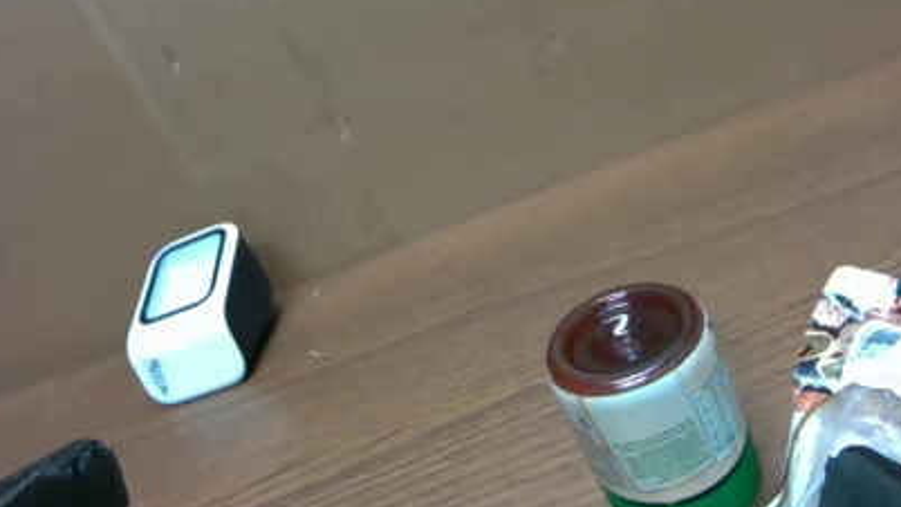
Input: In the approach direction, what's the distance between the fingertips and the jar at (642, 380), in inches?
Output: 5.2 inches
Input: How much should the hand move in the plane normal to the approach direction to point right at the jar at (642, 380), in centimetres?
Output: 5.5 centimetres right, 8.5 centimetres down
